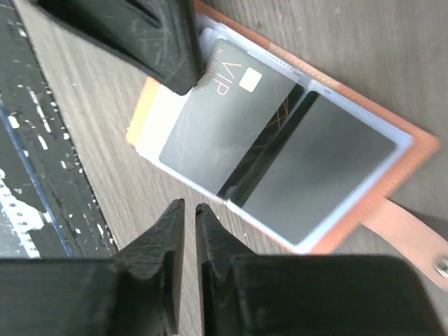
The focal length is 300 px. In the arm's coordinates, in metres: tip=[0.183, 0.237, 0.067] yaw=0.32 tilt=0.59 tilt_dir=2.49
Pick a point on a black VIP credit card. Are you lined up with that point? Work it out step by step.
Black VIP credit card: at (217, 133)
Where the gripper would land: (216, 173)
Gap right in the picture ≈ -0.001 m
Gap up in the picture ≈ 0.027 m
Picture right, in the arm's axes = (cos(yaw), sin(yaw)) = (cos(0.32), sin(0.32)) = (0.949, 0.315)
Picture up, in the arm's axes = (-sin(yaw), cos(yaw)) = (-0.315, 0.949)
Move = gap right × picture right + gap up × picture up = -0.001 × (0.949, 0.315) + 0.027 × (-0.315, 0.949) = (-0.009, 0.025) m
Target = tip + move = (0.183, 0.237) + (-0.009, 0.025) = (0.174, 0.262) m
Length of the move = √((-0.009)² + 0.025²) = 0.027 m
Lined up (within 0.02 m)? 0.027 ≥ 0.02, so no
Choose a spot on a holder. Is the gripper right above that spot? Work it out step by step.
Holder: at (421, 150)
Where the gripper would land: (216, 173)
Gap right in the picture ≈ 0.107 m
Gap up in the picture ≈ 0.026 m
Picture right, in the arm's axes = (cos(yaw), sin(yaw)) = (cos(0.32), sin(0.32)) = (0.949, 0.315)
Picture up, in the arm's axes = (-sin(yaw), cos(yaw)) = (-0.315, 0.949)
Move = gap right × picture right + gap up × picture up = 0.107 × (0.949, 0.315) + 0.026 × (-0.315, 0.949) = (0.093, 0.058) m
Target = tip + move = (0.183, 0.237) + (0.093, 0.058) = (0.276, 0.295) m
Length of the move = √(0.093² + 0.058²) = 0.110 m
Lined up (within 0.02 m)? 0.110 ≥ 0.02, so no
